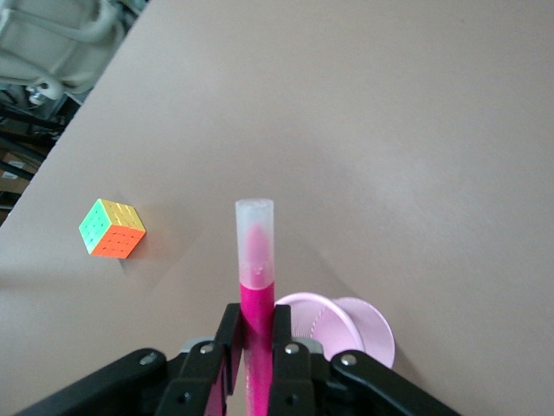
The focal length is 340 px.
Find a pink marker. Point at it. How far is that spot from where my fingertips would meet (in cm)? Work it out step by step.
Where the fingertips would meet: at (258, 338), depth ≈ 16.4 cm
Pink marker: at (254, 212), depth ≈ 13.3 cm
Ahead = object depth - fingertip depth = 13.3 - 16.4 = -3.1 cm
Right of the fingertips ≈ 0.1 cm
Down from the fingertips ≈ -6.2 cm
Distance = √(ahead² + right² + down²) = √((-3.1)² + 0.1² + (-6.2)²) = 6.9 cm
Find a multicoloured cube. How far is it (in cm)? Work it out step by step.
Pixel: (112, 230)
Edges: (95, 255), (128, 205)
Span in pixels = √((128 - 95)² + (255 - 205)²) = 60 px
Actual span ≈ 8.9 cm
Depth = focal length × actual span / span in pixels = 340 × 8.9 / 60 = 50.4 cm
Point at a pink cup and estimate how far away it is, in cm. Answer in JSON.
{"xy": [314, 316], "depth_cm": 32.6}
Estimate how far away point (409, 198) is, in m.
0.317
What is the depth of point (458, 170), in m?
0.300
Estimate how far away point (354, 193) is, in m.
0.348
